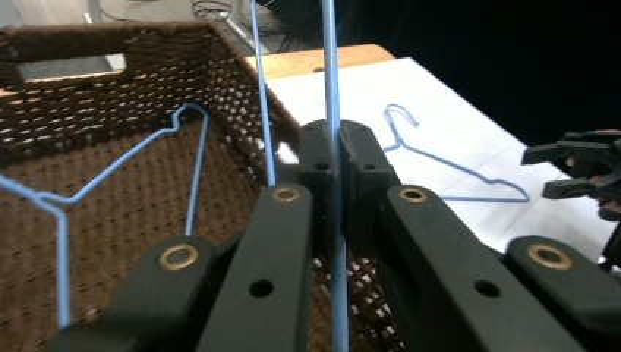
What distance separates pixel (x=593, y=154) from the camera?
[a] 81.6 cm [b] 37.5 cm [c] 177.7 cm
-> [b] 37.5 cm
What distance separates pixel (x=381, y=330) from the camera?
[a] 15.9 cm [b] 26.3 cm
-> [b] 26.3 cm
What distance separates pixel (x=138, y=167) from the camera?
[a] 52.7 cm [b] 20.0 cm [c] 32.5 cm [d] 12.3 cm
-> [c] 32.5 cm
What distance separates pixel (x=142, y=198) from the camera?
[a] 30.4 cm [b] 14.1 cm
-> [a] 30.4 cm
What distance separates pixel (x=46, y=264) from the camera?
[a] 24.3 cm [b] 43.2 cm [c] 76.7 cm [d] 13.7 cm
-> [a] 24.3 cm
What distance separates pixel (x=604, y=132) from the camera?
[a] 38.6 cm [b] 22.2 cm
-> [a] 38.6 cm
